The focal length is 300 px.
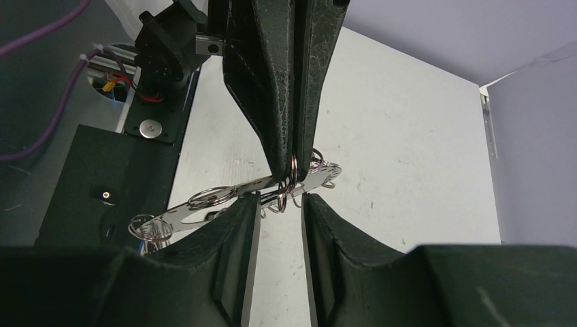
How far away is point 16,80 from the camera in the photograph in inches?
14.98

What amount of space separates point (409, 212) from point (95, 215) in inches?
20.70

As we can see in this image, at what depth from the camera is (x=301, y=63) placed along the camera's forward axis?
0.412ft

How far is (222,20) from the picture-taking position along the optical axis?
163 millimetres

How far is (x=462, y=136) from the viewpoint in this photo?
706 mm

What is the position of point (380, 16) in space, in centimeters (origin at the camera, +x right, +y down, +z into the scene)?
(20.5, -31.8, 63.9)

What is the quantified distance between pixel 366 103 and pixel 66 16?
1.739 ft

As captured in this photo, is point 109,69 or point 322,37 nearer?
point 322,37

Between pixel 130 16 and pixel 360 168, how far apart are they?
16.85 inches

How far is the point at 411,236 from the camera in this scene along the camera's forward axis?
1.842ft

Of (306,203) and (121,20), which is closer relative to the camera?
(306,203)

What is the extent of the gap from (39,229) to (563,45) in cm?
102.4

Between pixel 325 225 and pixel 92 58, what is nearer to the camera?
pixel 325 225

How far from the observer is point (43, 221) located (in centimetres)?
34.8

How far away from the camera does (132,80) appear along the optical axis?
430 millimetres

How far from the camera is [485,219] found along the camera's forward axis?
25.83 inches

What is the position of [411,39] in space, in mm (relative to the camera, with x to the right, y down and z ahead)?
(295, -291, 689)

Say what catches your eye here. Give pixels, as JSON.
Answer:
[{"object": "keyring", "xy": [224, 196]}]
